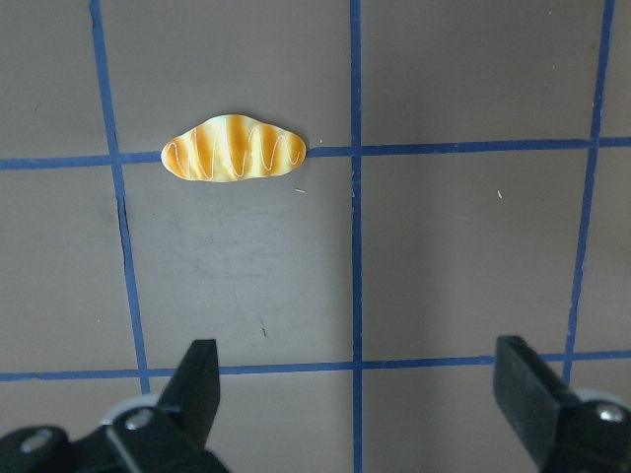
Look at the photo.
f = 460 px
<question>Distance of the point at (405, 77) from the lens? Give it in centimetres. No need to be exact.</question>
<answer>45</answer>
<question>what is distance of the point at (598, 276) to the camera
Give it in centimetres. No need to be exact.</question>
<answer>50</answer>
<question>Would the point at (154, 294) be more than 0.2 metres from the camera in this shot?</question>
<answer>yes</answer>
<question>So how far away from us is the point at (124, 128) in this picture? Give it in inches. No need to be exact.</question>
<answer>18</answer>
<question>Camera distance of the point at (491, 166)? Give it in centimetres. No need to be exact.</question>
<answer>47</answer>
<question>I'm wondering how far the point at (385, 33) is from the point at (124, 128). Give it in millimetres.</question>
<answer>270</answer>
